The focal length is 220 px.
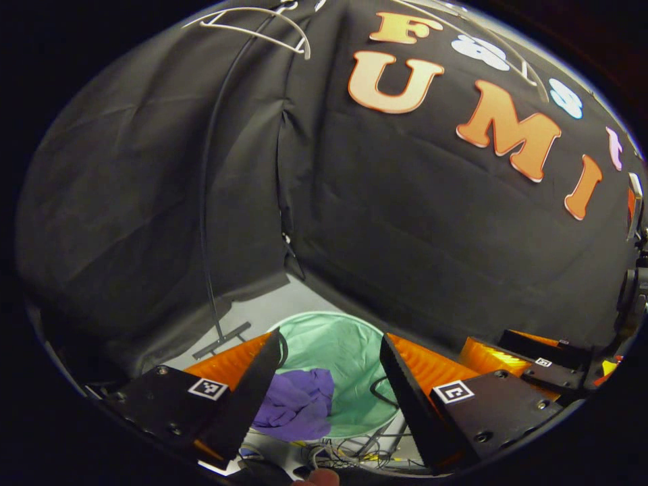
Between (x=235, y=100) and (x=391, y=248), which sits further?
(x=391, y=248)

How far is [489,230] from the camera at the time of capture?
556mm

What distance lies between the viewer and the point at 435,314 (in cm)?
82.4

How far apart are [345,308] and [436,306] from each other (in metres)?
0.43

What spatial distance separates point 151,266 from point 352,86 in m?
0.94

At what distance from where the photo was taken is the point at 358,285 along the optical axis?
0.96 m

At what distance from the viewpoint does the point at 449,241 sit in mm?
652

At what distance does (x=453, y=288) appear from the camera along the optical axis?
0.72 m

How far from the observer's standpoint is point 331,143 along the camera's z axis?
70.8 centimetres

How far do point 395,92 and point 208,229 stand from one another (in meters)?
0.82

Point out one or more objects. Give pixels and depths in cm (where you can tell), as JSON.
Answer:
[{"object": "laundry hamper", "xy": [349, 343]}, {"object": "light floor", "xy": [254, 314], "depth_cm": 93.0}]

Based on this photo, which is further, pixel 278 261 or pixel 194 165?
pixel 278 261

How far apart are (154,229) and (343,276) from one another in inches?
31.55

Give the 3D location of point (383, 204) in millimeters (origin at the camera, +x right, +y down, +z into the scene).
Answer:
(207, -152, 721)

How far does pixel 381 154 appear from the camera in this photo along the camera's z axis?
0.64 meters

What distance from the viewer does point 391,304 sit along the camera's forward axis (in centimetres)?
91.5

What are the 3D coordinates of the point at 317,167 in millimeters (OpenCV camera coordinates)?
(-28, -333, 794)

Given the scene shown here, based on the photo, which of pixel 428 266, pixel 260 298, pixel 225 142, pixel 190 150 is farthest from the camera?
pixel 260 298
